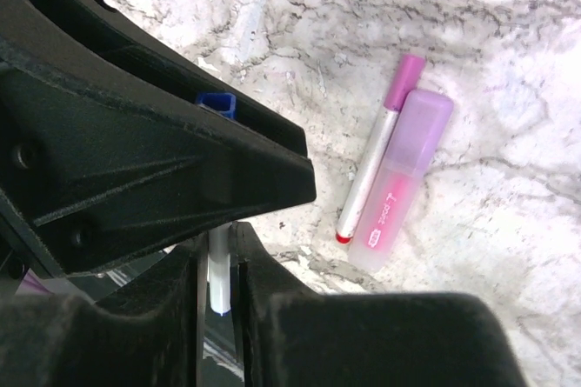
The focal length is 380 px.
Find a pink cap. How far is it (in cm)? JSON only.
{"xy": [411, 63], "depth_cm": 20.2}
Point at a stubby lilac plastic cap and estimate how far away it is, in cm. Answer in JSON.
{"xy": [427, 108], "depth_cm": 19.5}
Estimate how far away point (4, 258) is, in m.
0.104
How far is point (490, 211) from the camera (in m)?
0.211
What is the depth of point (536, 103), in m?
0.187
